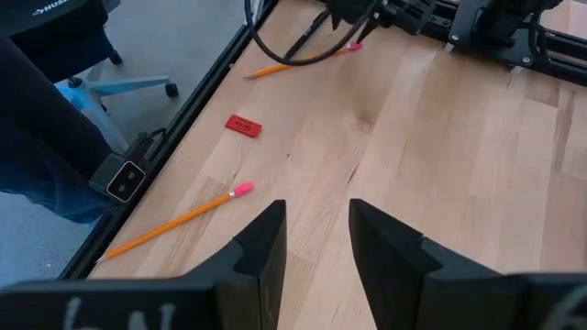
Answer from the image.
the red eraser at (239, 124) left-right relation to gripper:
left
gripper advance to level with the red eraser at (239, 124):
0.316 meters
